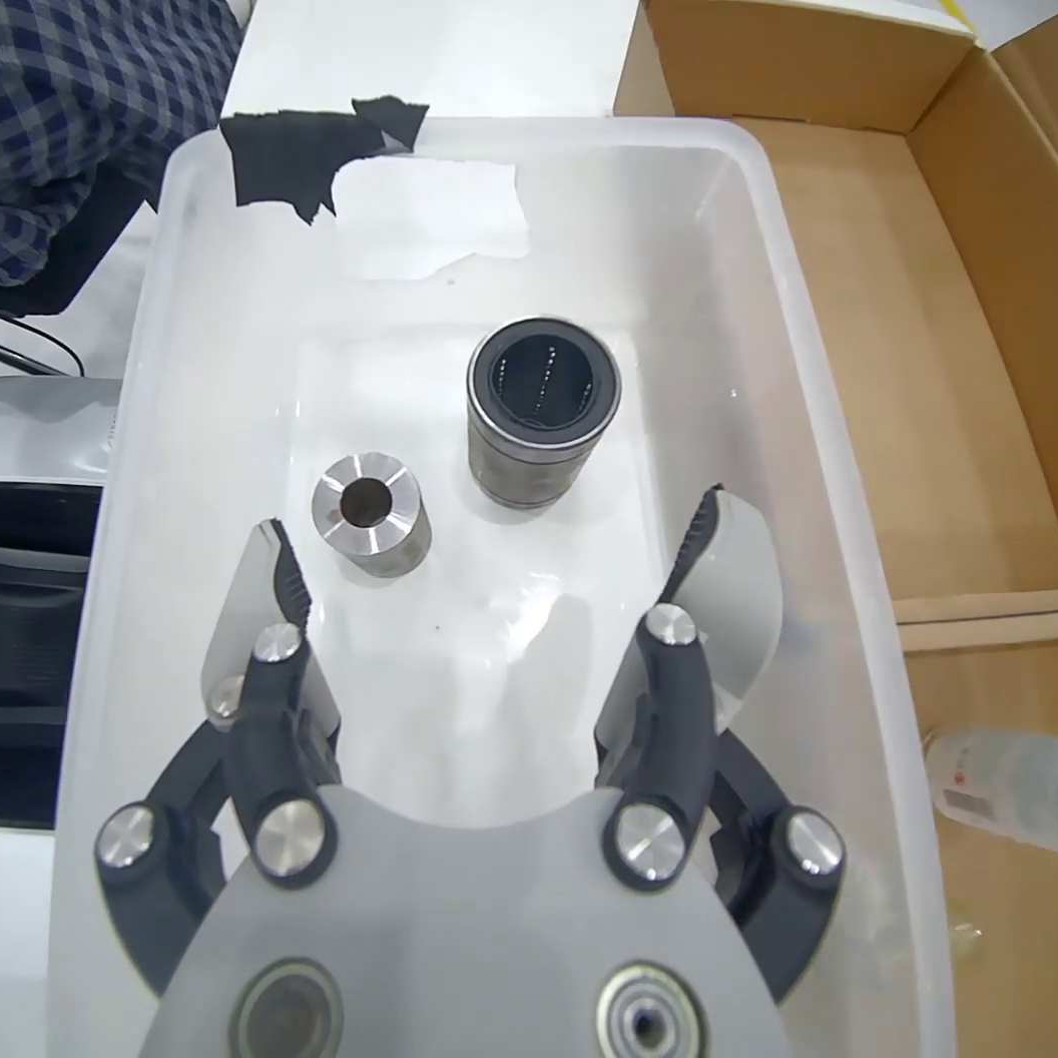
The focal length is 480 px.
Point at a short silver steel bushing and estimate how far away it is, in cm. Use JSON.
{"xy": [373, 515], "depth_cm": 17.7}
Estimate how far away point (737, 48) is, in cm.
24.2
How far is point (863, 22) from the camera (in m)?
0.225
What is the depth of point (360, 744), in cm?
19.0
